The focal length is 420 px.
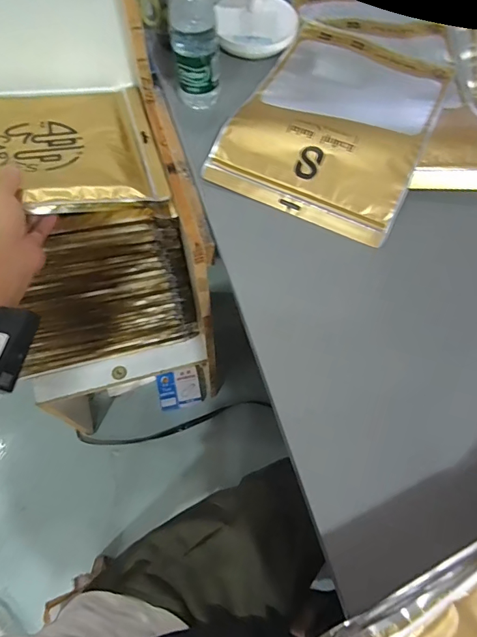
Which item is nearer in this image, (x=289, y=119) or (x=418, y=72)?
(x=289, y=119)

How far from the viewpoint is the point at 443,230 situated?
62.2 cm

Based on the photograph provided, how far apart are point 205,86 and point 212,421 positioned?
0.783 meters

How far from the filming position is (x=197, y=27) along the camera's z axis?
0.519 meters

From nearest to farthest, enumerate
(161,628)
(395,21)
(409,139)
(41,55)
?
(161,628), (409,139), (41,55), (395,21)

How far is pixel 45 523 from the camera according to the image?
1.010 m

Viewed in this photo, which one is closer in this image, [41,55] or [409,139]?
[409,139]

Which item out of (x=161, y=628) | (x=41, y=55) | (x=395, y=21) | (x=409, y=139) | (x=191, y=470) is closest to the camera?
(x=161, y=628)

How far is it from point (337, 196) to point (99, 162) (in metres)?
0.307

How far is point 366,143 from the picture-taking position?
53.3 cm

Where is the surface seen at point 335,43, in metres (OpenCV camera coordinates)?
(0.151, -0.424, 0.651)

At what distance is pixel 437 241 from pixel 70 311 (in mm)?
580

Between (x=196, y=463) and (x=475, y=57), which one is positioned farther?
(x=196, y=463)

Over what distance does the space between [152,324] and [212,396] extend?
1.357ft

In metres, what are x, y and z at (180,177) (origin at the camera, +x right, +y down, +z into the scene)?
(-0.078, -0.187, 0.563)

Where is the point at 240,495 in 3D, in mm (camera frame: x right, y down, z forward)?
(3, 229, 549)

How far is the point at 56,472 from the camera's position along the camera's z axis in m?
1.058

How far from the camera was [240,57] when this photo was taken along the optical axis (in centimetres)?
62.9

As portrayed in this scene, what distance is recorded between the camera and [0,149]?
531 mm

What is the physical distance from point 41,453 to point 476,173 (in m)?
1.100

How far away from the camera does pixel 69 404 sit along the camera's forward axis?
43.40 inches

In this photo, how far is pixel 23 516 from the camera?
101.7cm

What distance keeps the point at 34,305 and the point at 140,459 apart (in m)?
0.570
